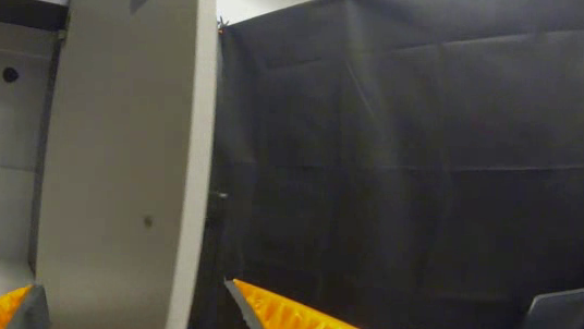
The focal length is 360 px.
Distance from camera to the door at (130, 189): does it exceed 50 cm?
no
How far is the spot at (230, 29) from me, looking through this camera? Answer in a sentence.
It's 137.8 cm away.
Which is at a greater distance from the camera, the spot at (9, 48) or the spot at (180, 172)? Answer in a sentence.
The spot at (9, 48) is more distant.
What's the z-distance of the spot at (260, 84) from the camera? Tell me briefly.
About 125.7 cm from the camera.
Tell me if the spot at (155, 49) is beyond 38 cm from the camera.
no
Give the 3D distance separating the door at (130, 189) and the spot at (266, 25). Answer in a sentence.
I get 123.4 cm.
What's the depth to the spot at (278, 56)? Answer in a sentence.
The depth is 123.3 cm.
